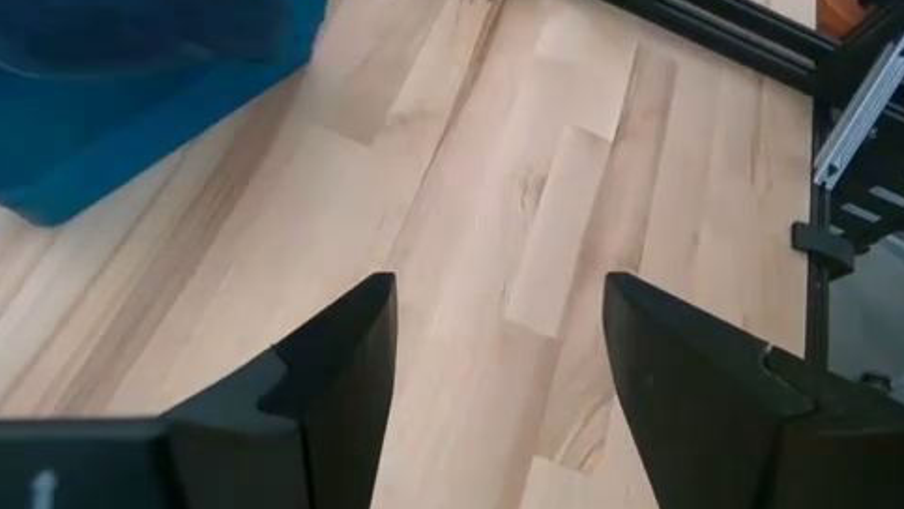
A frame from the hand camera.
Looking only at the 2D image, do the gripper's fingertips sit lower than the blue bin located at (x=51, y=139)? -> yes
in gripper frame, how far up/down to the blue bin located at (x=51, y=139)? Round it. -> down 0.05 meters
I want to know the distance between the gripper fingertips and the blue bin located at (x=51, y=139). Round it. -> 0.42 meters
